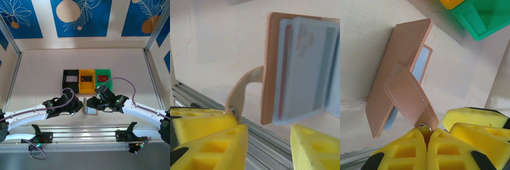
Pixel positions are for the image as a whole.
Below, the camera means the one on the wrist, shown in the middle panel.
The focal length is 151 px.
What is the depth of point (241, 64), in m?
0.275
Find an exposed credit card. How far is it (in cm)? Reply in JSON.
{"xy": [285, 62], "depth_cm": 12.3}
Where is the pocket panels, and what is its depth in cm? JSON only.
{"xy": [306, 70], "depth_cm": 13.9}
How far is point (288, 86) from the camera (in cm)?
13.1
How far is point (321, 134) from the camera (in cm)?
7.6
